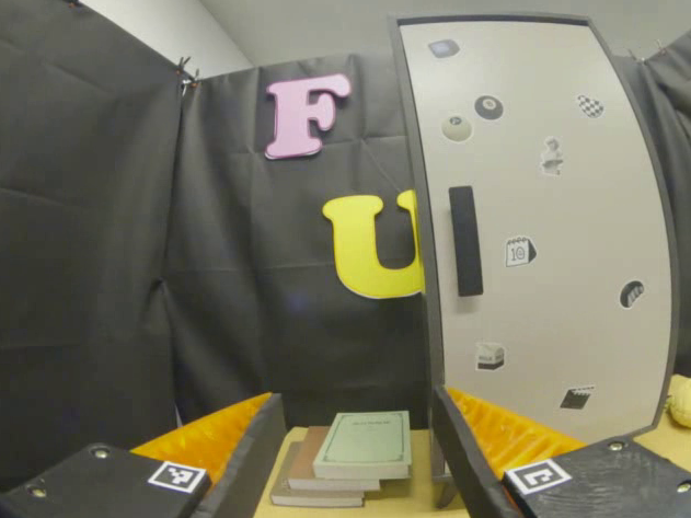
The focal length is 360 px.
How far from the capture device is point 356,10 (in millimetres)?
2290

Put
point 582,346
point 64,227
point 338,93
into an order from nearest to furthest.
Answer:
1. point 582,346
2. point 64,227
3. point 338,93

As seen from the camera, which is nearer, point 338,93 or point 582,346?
point 582,346

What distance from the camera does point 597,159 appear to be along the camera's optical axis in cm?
43.9

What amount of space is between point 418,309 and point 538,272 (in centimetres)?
57.5

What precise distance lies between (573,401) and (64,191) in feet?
4.237

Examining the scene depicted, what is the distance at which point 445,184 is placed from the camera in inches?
19.77

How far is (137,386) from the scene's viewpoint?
88.6cm

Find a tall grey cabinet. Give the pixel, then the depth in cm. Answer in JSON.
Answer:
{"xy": [548, 225], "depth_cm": 46.3}

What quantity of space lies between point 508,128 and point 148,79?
4.439 ft

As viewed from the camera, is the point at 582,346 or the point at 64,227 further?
the point at 64,227

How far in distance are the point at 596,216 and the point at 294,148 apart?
1.010 metres

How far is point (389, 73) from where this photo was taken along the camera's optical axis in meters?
1.188

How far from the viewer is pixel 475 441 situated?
104 mm

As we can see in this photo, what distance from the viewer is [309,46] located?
2865 mm

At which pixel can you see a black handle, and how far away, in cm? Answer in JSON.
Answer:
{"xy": [467, 241], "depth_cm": 47.9}

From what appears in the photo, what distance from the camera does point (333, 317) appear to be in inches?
41.38

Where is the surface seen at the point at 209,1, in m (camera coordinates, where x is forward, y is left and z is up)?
(2.095, 1.244, 2.501)

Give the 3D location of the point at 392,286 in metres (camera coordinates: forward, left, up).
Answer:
(1.016, -0.137, -0.093)
